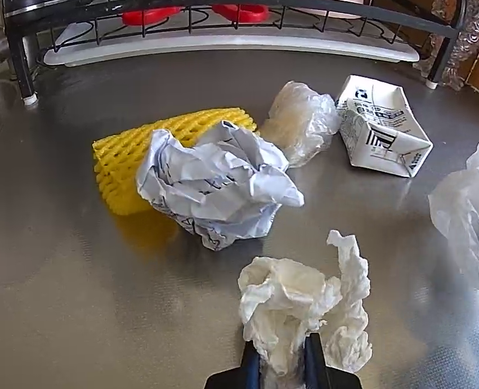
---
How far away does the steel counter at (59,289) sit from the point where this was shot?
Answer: 14.4 cm.
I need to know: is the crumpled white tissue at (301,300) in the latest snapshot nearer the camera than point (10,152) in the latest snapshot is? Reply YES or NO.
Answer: YES.
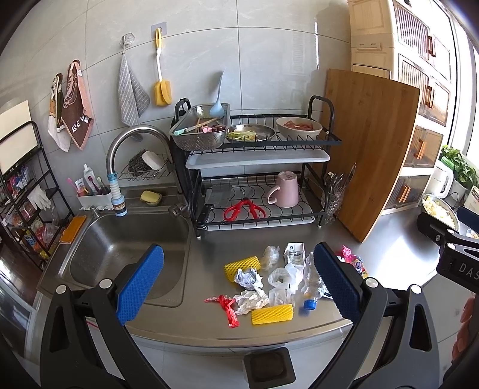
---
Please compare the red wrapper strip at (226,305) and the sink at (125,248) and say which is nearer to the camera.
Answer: The red wrapper strip.
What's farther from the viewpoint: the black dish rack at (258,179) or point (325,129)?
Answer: The black dish rack at (258,179).
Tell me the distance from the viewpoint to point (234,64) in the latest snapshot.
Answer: 48.1 cm.
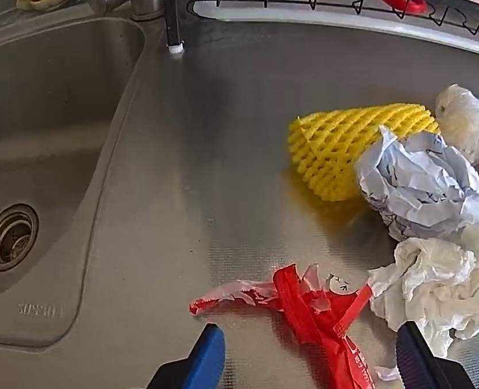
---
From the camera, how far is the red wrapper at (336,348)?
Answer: 12.2 cm.
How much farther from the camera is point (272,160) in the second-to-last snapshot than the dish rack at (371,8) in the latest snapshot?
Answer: 15.7 cm.
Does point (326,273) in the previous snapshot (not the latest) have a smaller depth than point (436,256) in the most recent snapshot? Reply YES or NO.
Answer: YES.
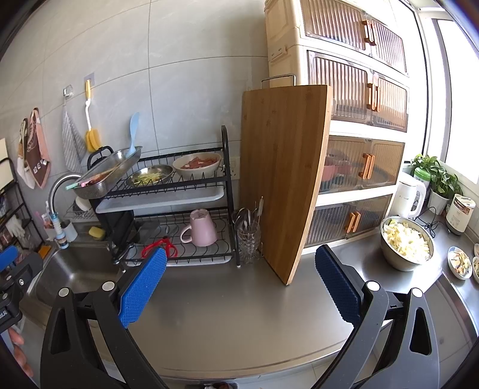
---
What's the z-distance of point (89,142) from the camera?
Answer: 47.7 cm.
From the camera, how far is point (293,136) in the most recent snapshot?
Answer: 35.6 cm.
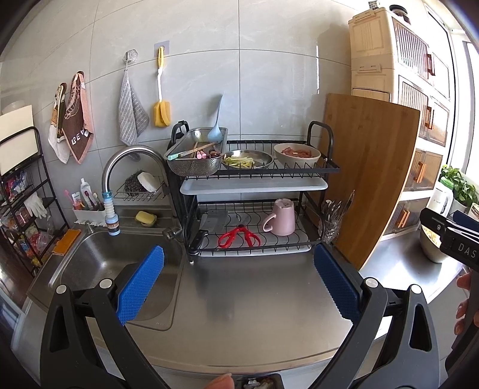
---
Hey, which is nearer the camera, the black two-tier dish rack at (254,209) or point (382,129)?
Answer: Point (382,129).
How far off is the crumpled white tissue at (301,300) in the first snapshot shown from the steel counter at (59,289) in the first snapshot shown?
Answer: 11.3 cm.
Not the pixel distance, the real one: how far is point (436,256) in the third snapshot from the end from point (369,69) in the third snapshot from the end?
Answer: 19.0 cm.
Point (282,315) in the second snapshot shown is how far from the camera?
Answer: 32.9 cm.
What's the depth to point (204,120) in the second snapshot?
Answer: 52.3 cm.
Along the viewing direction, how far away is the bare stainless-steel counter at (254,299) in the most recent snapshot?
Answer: 42.2 cm.
